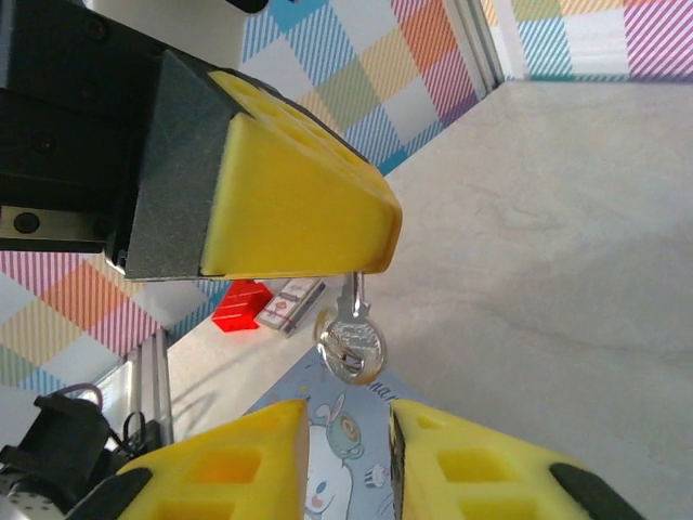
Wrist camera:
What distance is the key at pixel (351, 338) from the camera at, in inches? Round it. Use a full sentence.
The key at pixel (351, 338) sits 4 inches from the camera.

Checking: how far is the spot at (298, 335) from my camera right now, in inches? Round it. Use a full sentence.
From the lens, the spot at (298, 335) is about 20 inches away.

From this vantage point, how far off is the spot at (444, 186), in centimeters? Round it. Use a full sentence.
From the viewpoint of this photo, the spot at (444, 186) is 58 centimeters away.

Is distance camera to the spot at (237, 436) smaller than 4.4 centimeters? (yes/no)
no

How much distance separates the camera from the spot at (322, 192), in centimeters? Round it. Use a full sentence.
From the viewpoint of this photo, the spot at (322, 192) is 9 centimeters away.

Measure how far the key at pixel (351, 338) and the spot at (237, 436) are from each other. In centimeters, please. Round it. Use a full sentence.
The distance from the key at pixel (351, 338) to the spot at (237, 436) is 3 centimeters.

